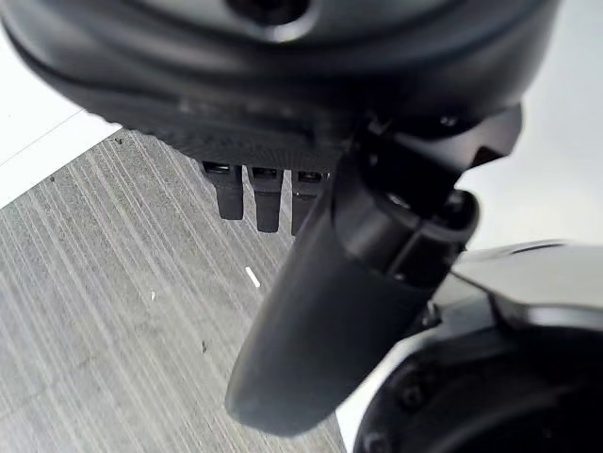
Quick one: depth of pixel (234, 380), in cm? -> about 8.5 centimetres
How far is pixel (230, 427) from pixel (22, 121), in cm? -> about 73.4 centimetres
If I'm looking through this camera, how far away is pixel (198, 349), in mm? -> about 607 millimetres
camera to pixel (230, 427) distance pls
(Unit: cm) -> about 58.3 centimetres
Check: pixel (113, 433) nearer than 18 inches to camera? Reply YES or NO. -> NO
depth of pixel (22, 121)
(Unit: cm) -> about 55.7 centimetres
